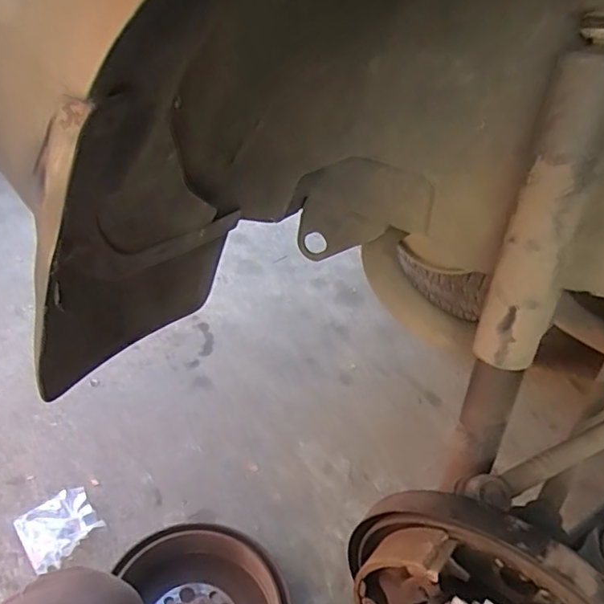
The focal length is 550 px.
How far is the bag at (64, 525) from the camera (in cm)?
87.2
